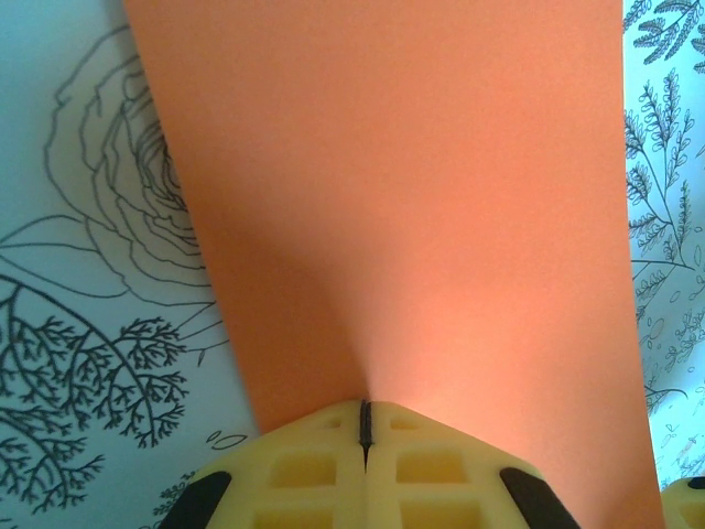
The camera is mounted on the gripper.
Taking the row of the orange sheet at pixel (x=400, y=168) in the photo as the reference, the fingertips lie below it.
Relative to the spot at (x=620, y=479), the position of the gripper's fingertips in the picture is higher.
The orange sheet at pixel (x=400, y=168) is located 5.5 centimetres from the end effector's fingertips.
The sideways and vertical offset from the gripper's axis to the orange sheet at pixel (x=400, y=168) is 0.6 centimetres to the right and 5.4 centimetres up.
